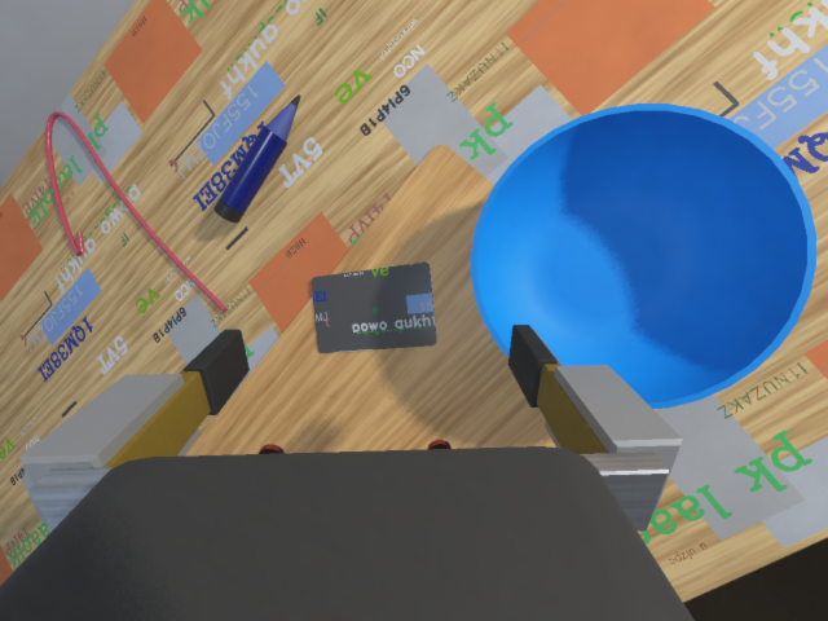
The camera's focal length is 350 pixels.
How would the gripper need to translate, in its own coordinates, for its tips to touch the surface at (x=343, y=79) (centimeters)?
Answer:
2.9 left, 12.3 up, 15.7 forward
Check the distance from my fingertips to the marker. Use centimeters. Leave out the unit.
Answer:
17.8
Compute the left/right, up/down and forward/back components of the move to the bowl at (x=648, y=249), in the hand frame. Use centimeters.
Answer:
14.2 right, 2.8 up, 5.4 forward
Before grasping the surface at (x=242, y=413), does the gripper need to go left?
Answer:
yes
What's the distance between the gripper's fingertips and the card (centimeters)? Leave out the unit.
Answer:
9.3
